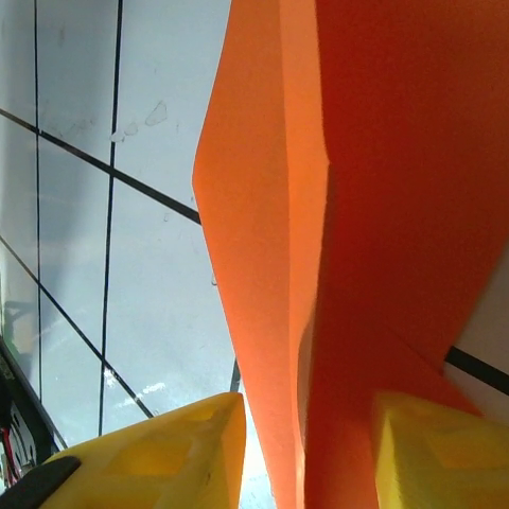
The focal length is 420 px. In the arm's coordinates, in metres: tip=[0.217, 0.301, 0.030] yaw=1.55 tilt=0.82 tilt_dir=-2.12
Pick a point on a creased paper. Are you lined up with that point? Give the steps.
Creased paper: pixel (383, 159)
Spot straight below the gripper: (335, 398)
Error right in the image ~ 0.012 m
Error up in the image ~ 0.055 m
Image right, in the arm's axes = (cos(yaw), sin(yaw)) = (cos(1.55), sin(1.55)) = (0.021, 1.000)
Image up, in the arm's axes = (-sin(yaw), cos(yaw)) = (-1.000, 0.021)
Move = error right * image right + error up * image up = 0.012 * (0.021, 1.000) + 0.055 * (-1.000, 0.021) = (-0.055, 0.013) m
New position = tip + move = (0.217, 0.301) + (-0.055, 0.013) = (0.162, 0.314) m
Distance to move = sqrt((-0.055)**2 + 0.013**2) = 0.057 m
Lined up (within 0.02 m)? 0.057 >= 0.02, so no
